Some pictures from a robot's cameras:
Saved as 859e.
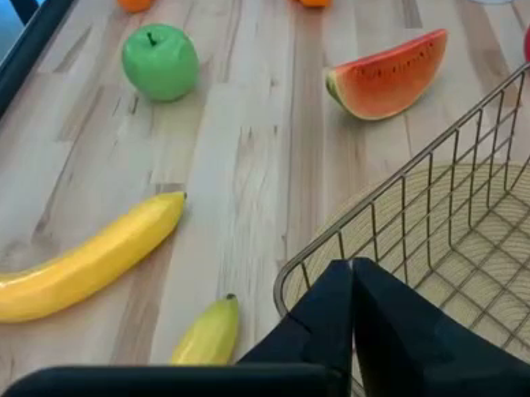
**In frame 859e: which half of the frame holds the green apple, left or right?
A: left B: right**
A

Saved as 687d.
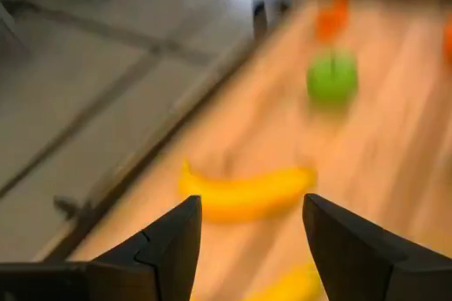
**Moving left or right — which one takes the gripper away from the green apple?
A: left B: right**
A

